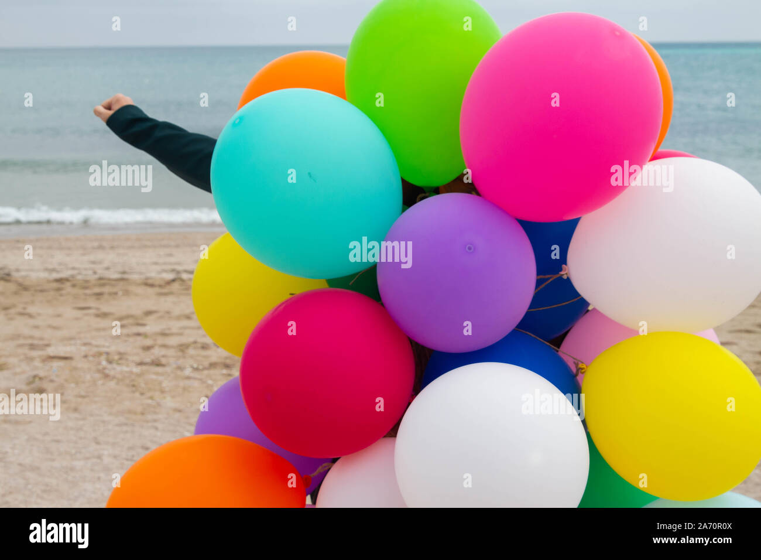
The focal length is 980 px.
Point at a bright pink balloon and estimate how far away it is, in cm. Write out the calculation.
Position in the image: (558, 116)
Opposite edges: (492, 201), (626, 30)
Span in pixels = √((626 - 492)² + (201 - 30)²) = 217 px
Actual span ≈ 27.2 cm
Distance from the camera = focal length × actual span / span in pixels = 980 × 27.2 / 217 = 122.8 cm
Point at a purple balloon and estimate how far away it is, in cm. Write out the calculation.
Position in the image: (456, 272)
Opposite edges: (455, 351), (459, 193)
Span in pixels = √((459 - 455)² + (351 - 193)²) = 158 px
Actual span ≈ 20.8 cm
Distance from the camera = focal length × actual span / span in pixels = 980 × 20.8 / 158 = 129.0 cm
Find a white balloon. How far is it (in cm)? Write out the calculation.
Position in the image: (492, 443)
Opposite edges: (397, 440), (586, 444)
Span in pixels = √((586 - 397)² + (444 - 440)²) = 189 px
Actual span ≈ 23.5 cm
Distance from the camera = focal length × actual span / span in pixels = 980 × 23.5 / 189 = 121.9 cm
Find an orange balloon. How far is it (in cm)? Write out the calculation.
Position in the image: (209, 476)
Opposite edges: (121, 479), (299, 476)
Span in pixels = √((299 - 121)² + (479 - 476)²) = 178 px
Actual span ≈ 24.9 cm
Distance from the camera = focal length × actual span / span in pixels = 980 × 24.9 / 178 = 137.1 cm
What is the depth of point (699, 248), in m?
1.283
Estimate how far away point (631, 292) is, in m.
1.314
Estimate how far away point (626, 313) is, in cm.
134.2
